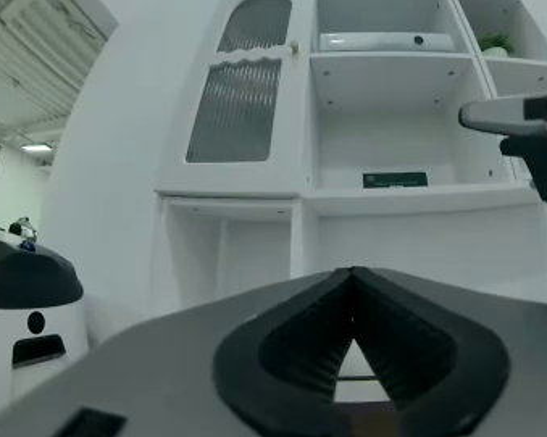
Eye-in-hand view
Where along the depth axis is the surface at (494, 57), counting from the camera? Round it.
0.31m

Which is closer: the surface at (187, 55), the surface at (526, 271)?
the surface at (526, 271)

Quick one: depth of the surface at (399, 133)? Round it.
0.59m

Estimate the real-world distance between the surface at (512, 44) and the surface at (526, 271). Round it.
0.72m

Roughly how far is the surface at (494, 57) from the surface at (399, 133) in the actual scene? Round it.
0.33m

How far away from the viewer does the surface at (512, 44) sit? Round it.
0.38m

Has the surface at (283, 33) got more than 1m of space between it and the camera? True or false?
false

